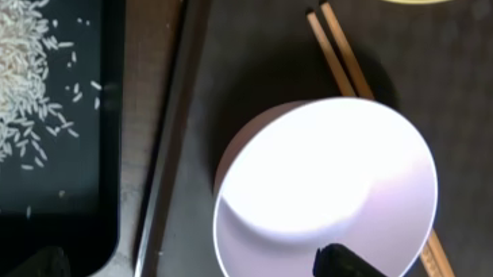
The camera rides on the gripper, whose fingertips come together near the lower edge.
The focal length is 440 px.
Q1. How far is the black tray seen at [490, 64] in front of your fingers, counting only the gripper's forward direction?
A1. approximately 18.5 cm

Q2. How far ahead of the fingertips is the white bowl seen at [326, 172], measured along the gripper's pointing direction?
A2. approximately 14.8 cm

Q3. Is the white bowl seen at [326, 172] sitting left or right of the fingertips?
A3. right

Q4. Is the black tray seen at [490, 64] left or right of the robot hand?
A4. right

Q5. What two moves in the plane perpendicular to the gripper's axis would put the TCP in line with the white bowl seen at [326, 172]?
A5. right: 8.1 cm, down: 7.4 cm

